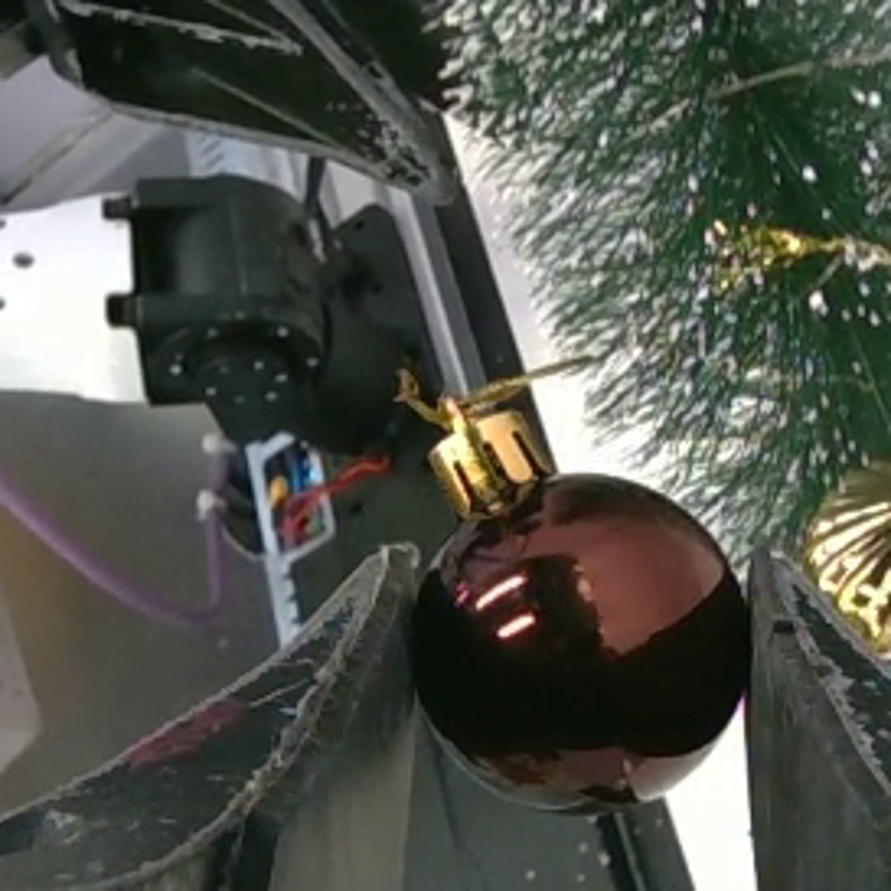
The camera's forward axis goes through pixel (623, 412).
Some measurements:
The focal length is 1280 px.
What would the coordinates of the dark red bauble be in the camera's reference frame (x right, y down, z forward), in mm?
Answer:
[-4, 22, 125]
